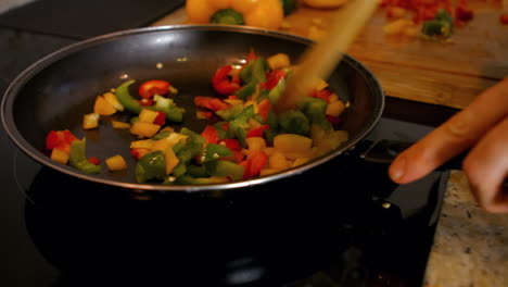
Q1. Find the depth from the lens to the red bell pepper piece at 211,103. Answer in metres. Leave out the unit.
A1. 0.595

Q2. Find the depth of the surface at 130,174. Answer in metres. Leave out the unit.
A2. 0.518

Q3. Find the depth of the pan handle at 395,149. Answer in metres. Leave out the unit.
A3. 0.442

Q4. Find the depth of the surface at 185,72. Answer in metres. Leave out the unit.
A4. 0.656

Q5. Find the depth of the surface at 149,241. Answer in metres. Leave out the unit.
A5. 0.455

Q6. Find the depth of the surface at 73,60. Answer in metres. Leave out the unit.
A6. 0.607

